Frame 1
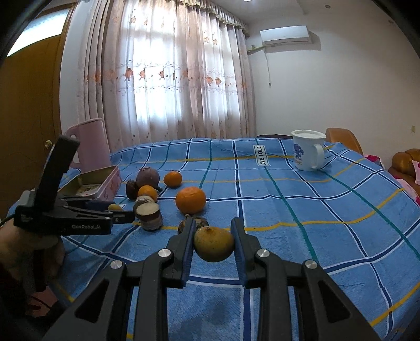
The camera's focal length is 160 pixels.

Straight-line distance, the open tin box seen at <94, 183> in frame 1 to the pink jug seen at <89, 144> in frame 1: nineteen centimetres.
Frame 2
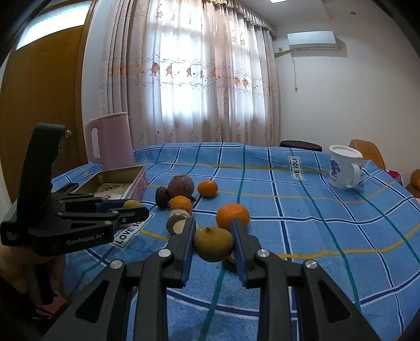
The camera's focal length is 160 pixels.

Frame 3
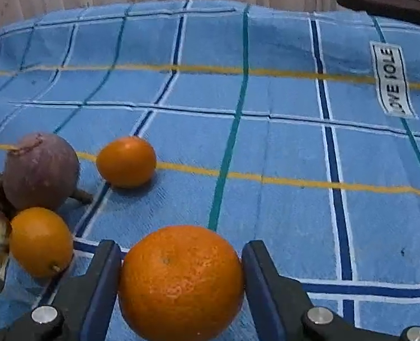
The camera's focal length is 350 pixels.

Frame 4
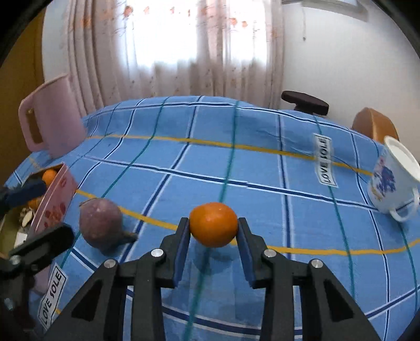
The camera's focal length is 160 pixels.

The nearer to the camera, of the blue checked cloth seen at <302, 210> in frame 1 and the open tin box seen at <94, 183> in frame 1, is the blue checked cloth.
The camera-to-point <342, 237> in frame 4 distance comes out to thirteen centimetres.
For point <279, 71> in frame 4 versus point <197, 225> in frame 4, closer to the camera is point <197, 225> in frame 4.
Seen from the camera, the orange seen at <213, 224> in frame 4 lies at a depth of ten centimetres.
